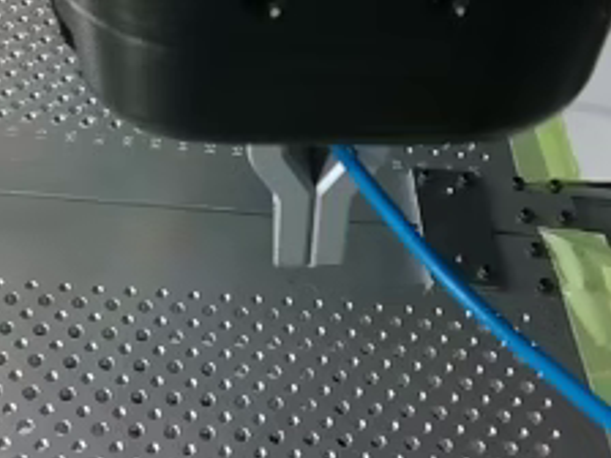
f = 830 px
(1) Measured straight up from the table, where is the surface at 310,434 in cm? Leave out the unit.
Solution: 0.0
